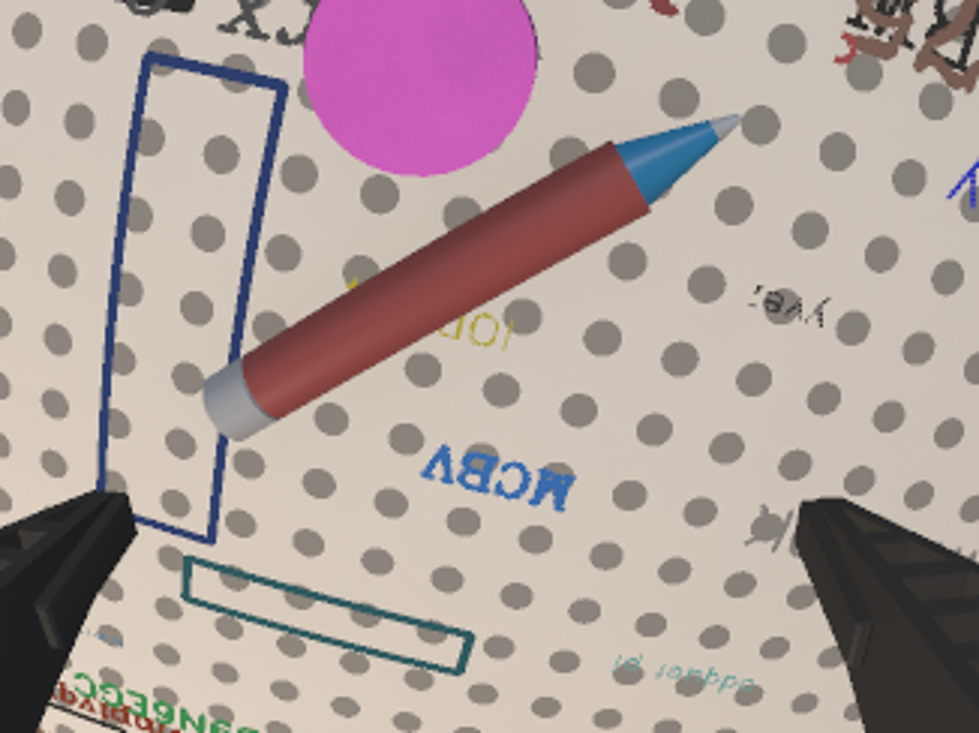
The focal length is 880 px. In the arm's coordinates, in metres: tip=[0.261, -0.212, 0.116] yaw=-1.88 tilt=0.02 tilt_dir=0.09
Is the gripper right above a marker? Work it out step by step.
Marker: pixel (454, 274)
Where the gripper would land: (495, 293)
Gap right in the image ≈ -0.007 m
Gap up in the image ≈ 0.010 m
Image right, in the arm's axes = (cos(yaw), sin(yaw)) = (cos(-1.88), sin(-1.88)) = (-0.304, -0.953)
Image up, in the arm's axes = (-sin(yaw), cos(yaw)) = (0.953, -0.304)
Move = gap right × image right + gap up × image up = -0.007 × (-0.304, -0.953) + 0.010 × (0.953, -0.304) = (0.012, 0.004) m
New position = tip + move = (0.261, -0.212) + (0.012, 0.004) = (0.273, -0.208) m
Distance to move = √(0.012² + 0.004²) = 0.013 m
Lined up (within 0.02 m)? 0.013 < 0.02, so yes
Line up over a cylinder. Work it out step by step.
Cylinder: pixel (418, 61)
Where the gripper would land: (495, 293)
Gap right in the image ≈ -0.011 m
Gap up in the image ≈ 0.057 m
Image right, in the arm's axes = (cos(yaw), sin(yaw)) = (cos(-1.88), sin(-1.88)) = (-0.304, -0.953)
Image up, in the arm's axes = (-sin(yaw), cos(yaw)) = (0.953, -0.304)
Move = gap right × image right + gap up × image up = -0.011 × (-0.304, -0.953) + 0.057 × (0.953, -0.304) = (0.058, -0.007) m
New position = tip + move = (0.261, -0.212) + (0.058, -0.007) = (0.319, -0.219) m
Distance to move = √(0.058² + (-0.007)²) = 0.058 m
Lined up before moving (within 0.02 m)? 0.058 ≥ 0.02, so no
